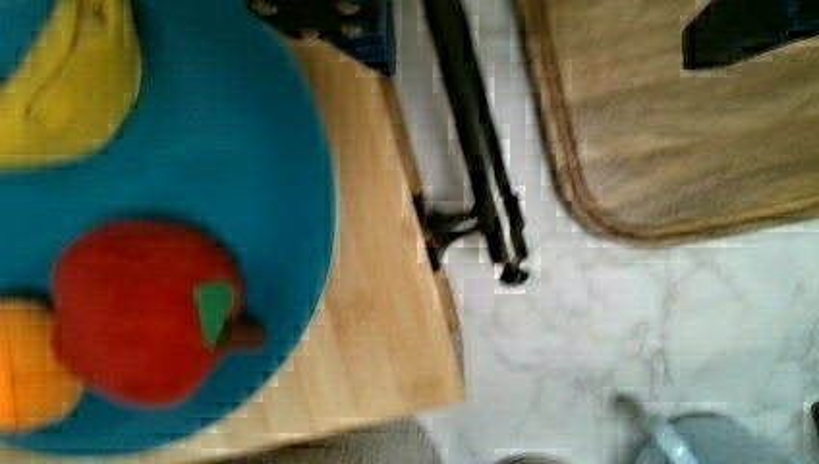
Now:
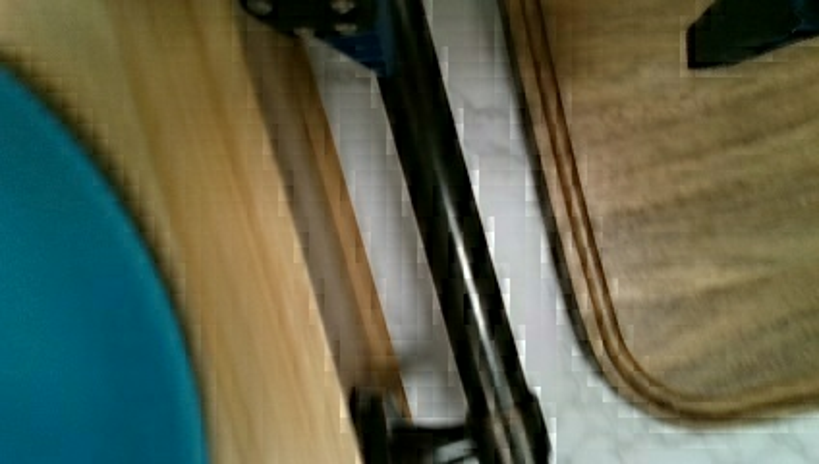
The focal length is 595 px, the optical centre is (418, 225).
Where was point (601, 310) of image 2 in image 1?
[572, 165]
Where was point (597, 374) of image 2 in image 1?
[570, 215]
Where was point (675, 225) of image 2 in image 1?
[626, 105]
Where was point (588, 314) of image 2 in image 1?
[561, 167]
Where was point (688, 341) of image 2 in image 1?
[633, 187]
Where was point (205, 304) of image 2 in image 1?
[328, 112]
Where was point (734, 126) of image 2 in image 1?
[671, 35]
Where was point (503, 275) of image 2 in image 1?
[505, 144]
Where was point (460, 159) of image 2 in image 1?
[474, 44]
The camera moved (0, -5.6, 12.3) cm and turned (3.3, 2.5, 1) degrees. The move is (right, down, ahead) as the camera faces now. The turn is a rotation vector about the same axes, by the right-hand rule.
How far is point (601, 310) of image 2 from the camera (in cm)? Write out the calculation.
Same point in image 1: (572, 165)
Lens distortion: small
Corrected for the turn = (572, 165) rotated by (-3.3, -2.5, -1) degrees = (543, 197)
Parallax in y = 197 - 310 = -113 px
Pixels from centre = 197 - 225 = -28 px
Depth = (focal length * move down - pixels from centre * move ahead) / parallax = (595 * (-5.6) - (-28) * 12.3) / (-113) = (-3332 - (-344.4)) / (-113) = -2987.6 / (-113) = 26.4 cm
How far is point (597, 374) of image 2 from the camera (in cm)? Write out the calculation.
Same point in image 1: (570, 215)
Lens distortion: small
Corrected for the turn = (570, 215) rotated by (-3.3, -2.5, -1) degrees = (543, 247)
Parallax in y = 247 - 374 = -127 px
Pixels from centre = 247 - 225 = 22 px
Depth = (focal length * move down - pixels from centre * move ahead) / parallax = (595 * (-5.6) - 22 * 12.3) / (-127) = (-3332 - 270.6) / (-127) = -3602.6 / (-127) = 28.4 cm
